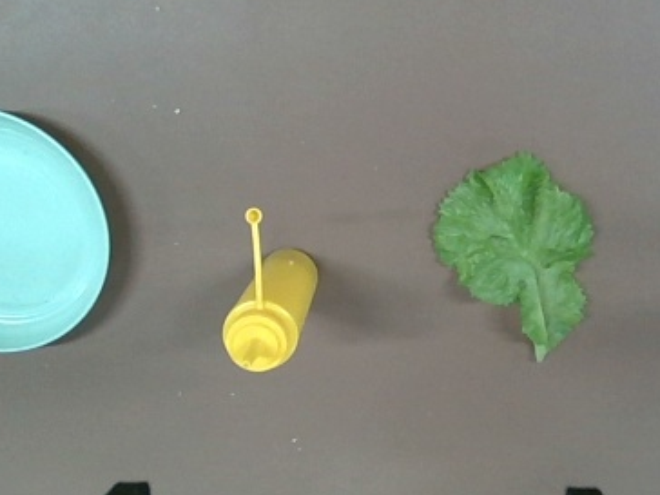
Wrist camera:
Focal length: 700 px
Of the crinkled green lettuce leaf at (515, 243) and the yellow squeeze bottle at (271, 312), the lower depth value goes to the yellow squeeze bottle.
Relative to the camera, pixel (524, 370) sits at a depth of fifty-eight centimetres.
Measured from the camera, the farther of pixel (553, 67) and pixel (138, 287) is pixel (138, 287).
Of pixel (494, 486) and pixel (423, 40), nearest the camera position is pixel (423, 40).
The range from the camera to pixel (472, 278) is fifty-six centimetres.
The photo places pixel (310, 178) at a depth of fifty-seven centimetres.
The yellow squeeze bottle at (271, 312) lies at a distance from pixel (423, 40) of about twenty-four centimetres.
